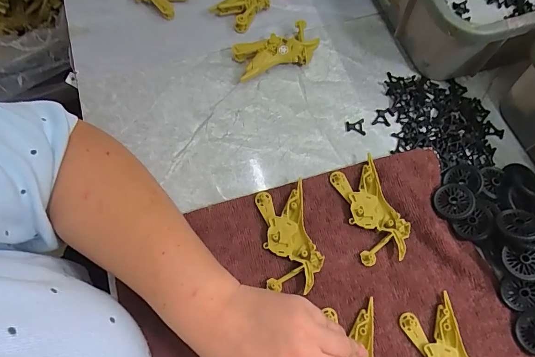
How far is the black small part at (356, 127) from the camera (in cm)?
41.1
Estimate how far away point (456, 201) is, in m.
0.365
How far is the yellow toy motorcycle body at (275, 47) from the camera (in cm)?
43.3
